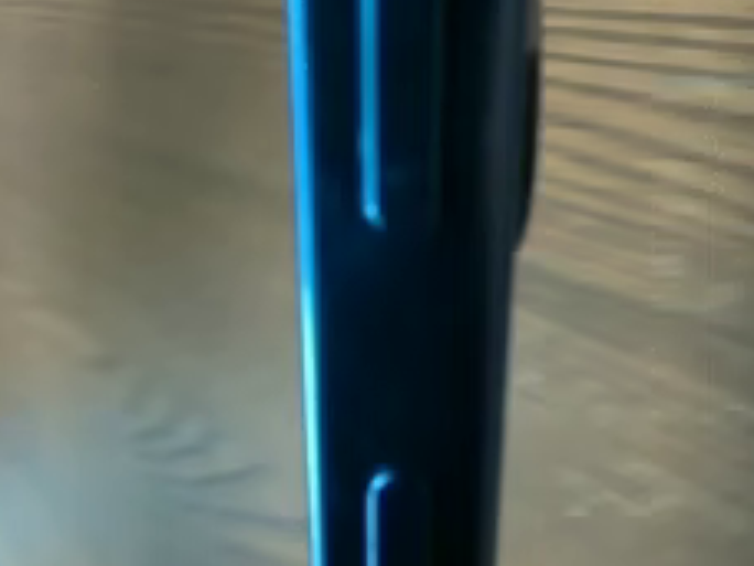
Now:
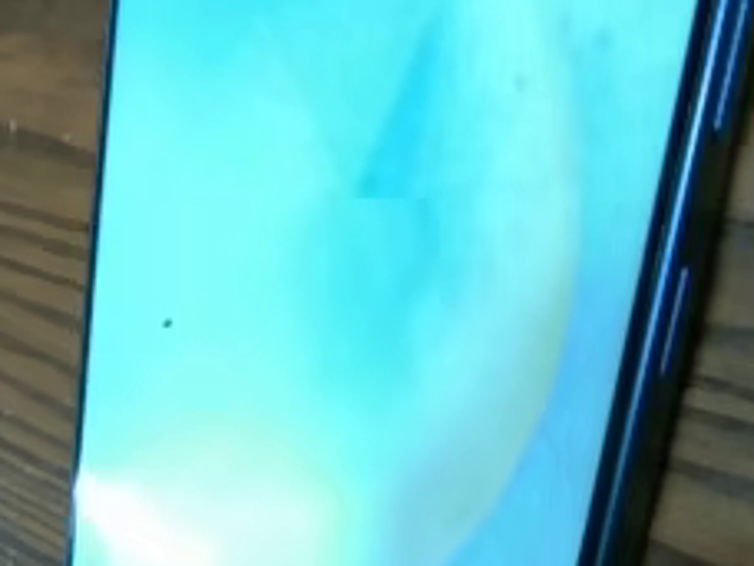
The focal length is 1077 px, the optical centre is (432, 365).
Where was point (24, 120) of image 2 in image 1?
out of view
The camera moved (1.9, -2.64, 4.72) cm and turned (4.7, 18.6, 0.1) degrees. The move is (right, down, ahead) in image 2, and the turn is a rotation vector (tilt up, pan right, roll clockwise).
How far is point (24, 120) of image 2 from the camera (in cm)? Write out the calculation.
Same point in image 1: out of view, so can't triangulate
Estimated depth ≈ 14.9 cm
